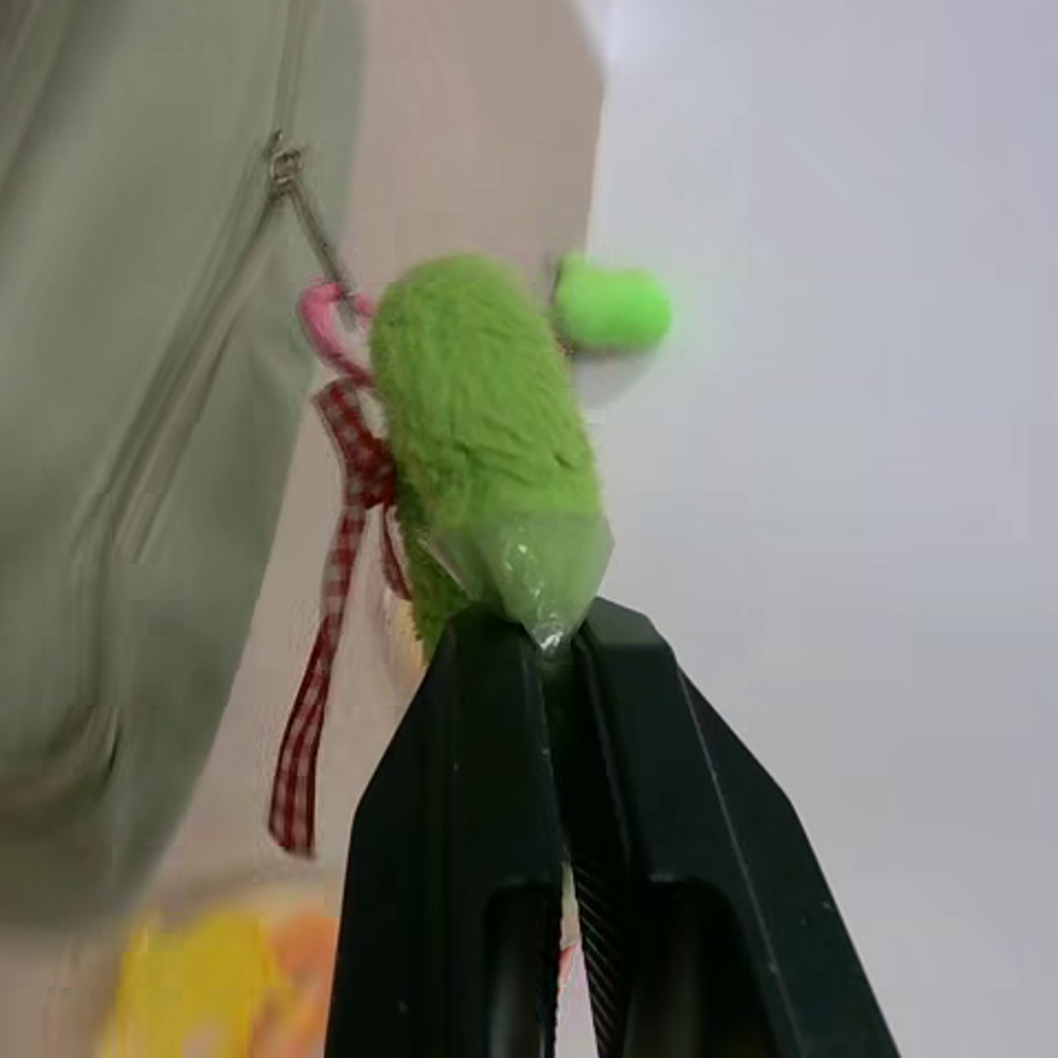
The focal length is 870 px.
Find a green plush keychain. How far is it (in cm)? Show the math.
Position in the image: (483, 450)
Edge pixels: (397, 471), (587, 432)
Size in pixels = sqrt((587 - 397)^2 + (471 - 432)^2) = 194 px
Actual size: about 2.3 cm
Distance = focal length * actual size / size in pixels = 870 * 2.3 / 194 = 10.3 cm
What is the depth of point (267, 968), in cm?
30.7
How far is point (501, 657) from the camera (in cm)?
7.7
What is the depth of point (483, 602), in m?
0.088
